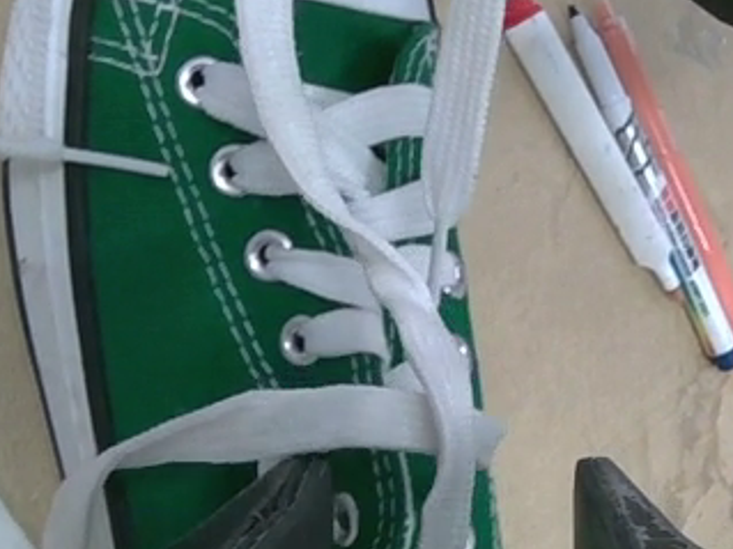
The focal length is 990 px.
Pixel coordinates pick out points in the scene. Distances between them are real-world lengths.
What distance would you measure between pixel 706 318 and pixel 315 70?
17.9 cm

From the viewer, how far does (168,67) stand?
0.187 meters

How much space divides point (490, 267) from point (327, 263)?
101 mm

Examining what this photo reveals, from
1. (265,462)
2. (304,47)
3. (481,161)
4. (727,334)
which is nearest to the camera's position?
(265,462)

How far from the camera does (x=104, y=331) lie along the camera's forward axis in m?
0.183

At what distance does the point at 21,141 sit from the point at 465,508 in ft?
0.330

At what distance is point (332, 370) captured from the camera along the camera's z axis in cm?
18.2

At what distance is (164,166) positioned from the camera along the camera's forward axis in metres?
0.184

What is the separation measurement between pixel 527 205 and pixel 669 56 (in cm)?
9.4

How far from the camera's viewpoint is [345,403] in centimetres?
16.2

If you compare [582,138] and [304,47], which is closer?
[304,47]

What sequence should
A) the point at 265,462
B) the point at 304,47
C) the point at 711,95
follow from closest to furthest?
the point at 265,462, the point at 304,47, the point at 711,95

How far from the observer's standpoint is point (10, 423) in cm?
19.8

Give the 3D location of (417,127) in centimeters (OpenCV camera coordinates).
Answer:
(1.0, -2.8, 19.4)

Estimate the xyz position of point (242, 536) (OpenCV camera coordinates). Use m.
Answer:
(-0.013, 0.028, 0.106)

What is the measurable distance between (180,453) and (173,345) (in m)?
0.022

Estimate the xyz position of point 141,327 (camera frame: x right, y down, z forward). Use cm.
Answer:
(-4.0, 1.0, 18.4)

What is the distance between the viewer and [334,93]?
19.8 cm

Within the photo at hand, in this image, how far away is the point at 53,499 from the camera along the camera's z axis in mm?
197

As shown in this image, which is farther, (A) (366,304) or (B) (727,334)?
(B) (727,334)

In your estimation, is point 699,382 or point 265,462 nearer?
point 265,462

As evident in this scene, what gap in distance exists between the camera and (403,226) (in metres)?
0.187

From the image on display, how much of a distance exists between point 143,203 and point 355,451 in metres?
0.059
